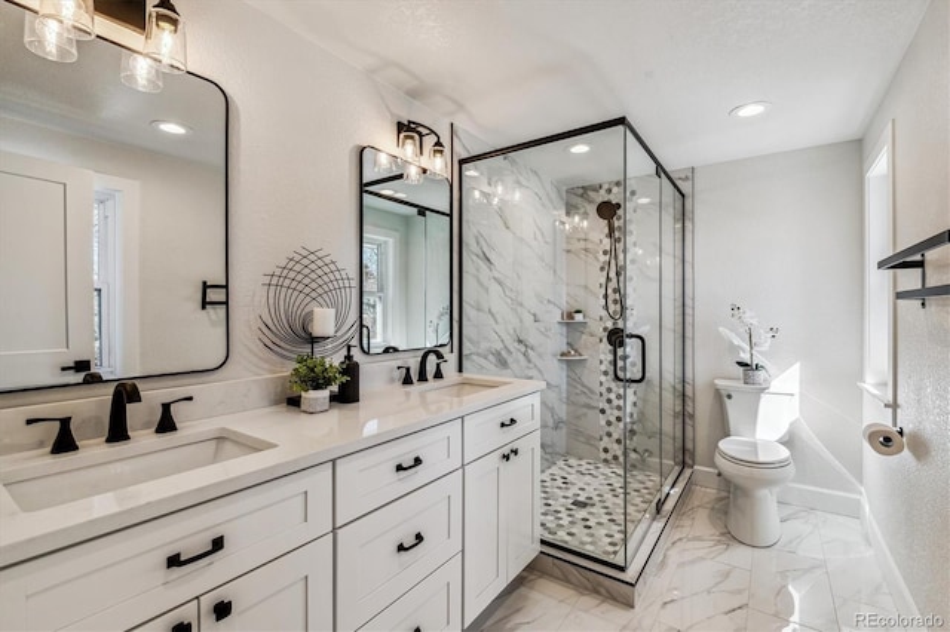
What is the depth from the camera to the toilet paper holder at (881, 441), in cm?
175.6
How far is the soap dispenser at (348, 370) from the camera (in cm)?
165.0
